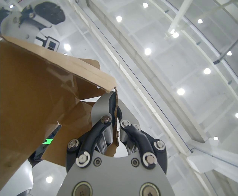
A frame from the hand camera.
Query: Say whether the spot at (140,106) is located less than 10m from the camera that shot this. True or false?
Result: true
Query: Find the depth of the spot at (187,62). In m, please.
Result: Maybe 6.27m.
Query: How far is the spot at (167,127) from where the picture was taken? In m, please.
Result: Estimated at 5.37m.
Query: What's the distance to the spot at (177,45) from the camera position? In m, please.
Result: Maybe 6.42m.
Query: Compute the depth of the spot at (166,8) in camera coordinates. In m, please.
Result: Looks like 3.14m.
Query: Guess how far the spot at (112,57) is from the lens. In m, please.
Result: Roughly 6.68m.
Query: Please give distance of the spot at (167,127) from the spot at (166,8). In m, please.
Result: The distance is about 5.82m.
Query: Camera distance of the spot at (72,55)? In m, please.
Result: 7.89m.
